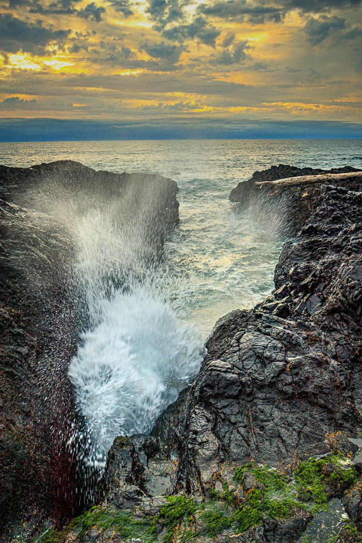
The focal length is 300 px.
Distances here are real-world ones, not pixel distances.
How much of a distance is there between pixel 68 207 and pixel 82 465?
27.3 feet

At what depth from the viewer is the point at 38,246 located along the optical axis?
19.6 feet

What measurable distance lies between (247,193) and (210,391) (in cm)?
1724

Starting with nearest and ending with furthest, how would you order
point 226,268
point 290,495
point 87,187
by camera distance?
point 290,495 < point 226,268 < point 87,187

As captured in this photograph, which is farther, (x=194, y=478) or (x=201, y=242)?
(x=201, y=242)

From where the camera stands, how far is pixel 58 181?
38.6 ft

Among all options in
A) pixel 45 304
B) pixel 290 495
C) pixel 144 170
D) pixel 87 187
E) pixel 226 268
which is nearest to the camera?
pixel 290 495

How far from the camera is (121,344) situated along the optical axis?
5.64 meters

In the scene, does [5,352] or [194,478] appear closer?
[194,478]

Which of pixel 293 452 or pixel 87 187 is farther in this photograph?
pixel 87 187

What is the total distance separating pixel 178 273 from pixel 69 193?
529cm

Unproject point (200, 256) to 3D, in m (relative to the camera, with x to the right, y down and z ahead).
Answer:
(0.77, -0.59, 11.91)

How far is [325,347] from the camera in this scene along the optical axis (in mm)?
3732

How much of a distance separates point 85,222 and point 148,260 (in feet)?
8.01

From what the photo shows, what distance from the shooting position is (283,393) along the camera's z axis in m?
3.28

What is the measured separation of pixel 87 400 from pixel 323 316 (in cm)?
356

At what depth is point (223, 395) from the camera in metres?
3.39

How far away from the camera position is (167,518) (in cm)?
257

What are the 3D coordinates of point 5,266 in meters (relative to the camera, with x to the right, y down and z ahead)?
(-2.87, -0.08, 4.90)

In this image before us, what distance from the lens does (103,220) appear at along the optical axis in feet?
37.2

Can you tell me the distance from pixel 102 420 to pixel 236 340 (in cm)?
213

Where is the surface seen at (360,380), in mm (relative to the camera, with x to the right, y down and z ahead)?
(2045, 1239, 3398)

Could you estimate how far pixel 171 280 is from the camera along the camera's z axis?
9781 mm
